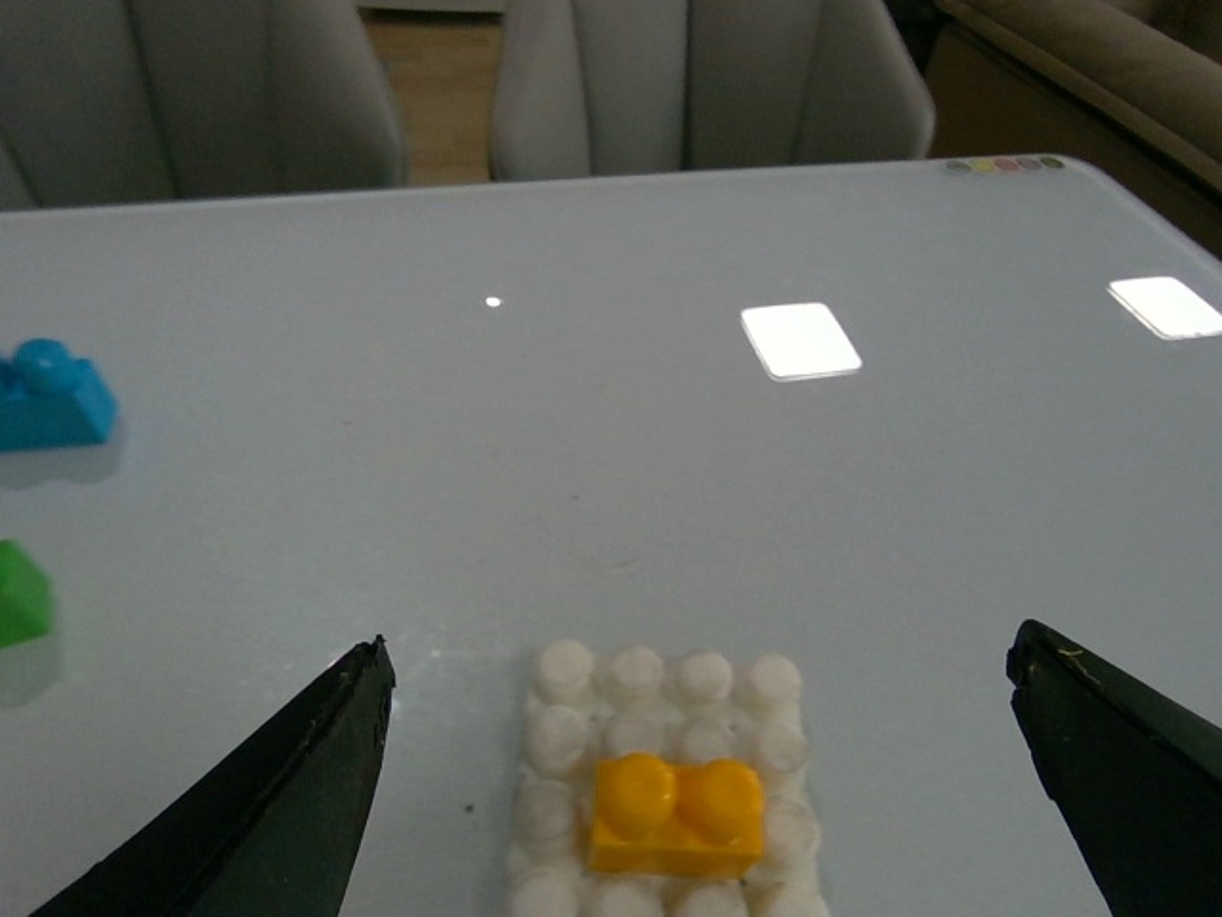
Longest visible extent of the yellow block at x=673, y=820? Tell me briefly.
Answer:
Somewhere around 6.0cm.
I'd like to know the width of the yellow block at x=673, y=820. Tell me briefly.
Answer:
Somewhere near 3.8cm.
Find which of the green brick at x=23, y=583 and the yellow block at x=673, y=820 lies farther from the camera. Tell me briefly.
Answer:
It would be the green brick.
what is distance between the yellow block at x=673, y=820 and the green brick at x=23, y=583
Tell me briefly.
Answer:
I'd say 30.5cm.
